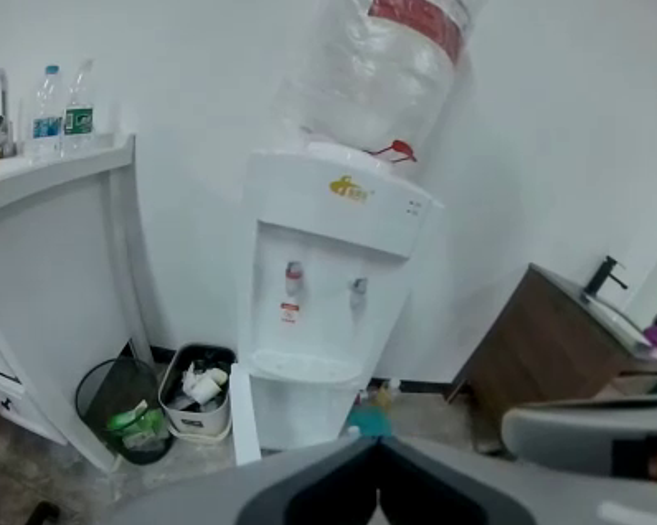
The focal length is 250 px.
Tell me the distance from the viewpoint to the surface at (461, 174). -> 57.0 cm
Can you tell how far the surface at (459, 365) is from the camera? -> 88.8 cm
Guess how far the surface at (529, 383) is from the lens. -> 58.8 cm
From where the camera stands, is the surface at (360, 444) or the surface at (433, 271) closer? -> the surface at (360, 444)
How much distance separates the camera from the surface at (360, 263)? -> 41.1 cm
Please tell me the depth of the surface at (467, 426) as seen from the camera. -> 83.3 cm
